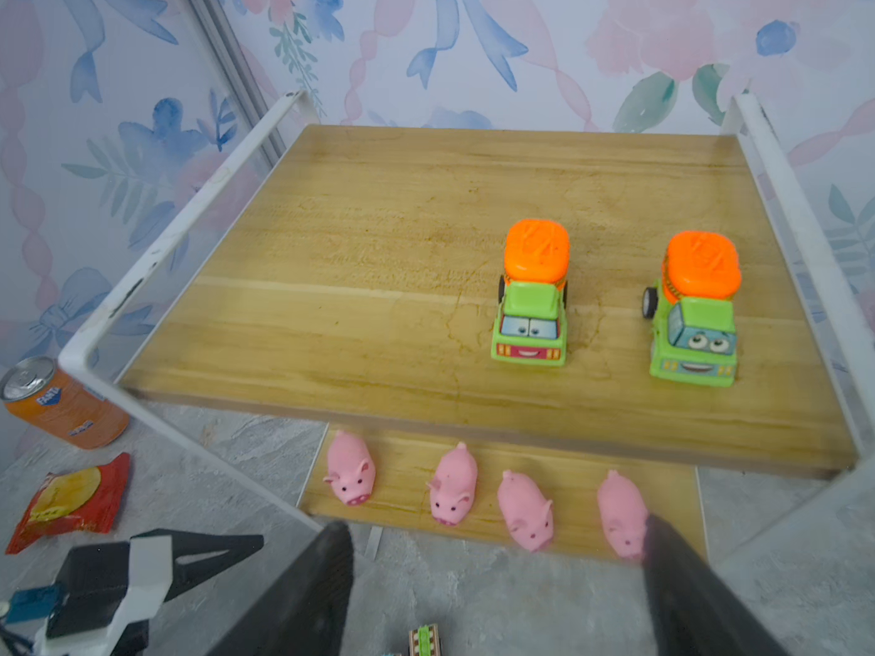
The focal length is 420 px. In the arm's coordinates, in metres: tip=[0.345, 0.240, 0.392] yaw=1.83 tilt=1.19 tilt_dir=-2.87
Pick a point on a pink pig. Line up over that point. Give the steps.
Pink pig: at (527, 508)
Where the gripper would land: (499, 586)
Gap right in the image ≈ 0.014 m
Gap up in the image ≈ 0.065 m
Image right, in the arm's axes = (cos(yaw), sin(yaw)) = (cos(1.83), sin(1.83)) = (-0.256, 0.967)
Image up, in the arm's axes = (-sin(yaw), cos(yaw)) = (-0.967, -0.256)
Move = gap right * image right + gap up * image up = 0.014 * (-0.256, 0.967) + 0.065 * (-0.967, -0.256) = (-0.066, -0.003) m
Goal = tip + move = (0.345, 0.240) + (-0.066, -0.003) = (0.279, 0.237) m
Distance to move = sqrt((-0.066)^2 + (-0.003)^2) = 0.066 m
Lined up before the move (within 0.02 m)? 0.066 >= 0.02, so no
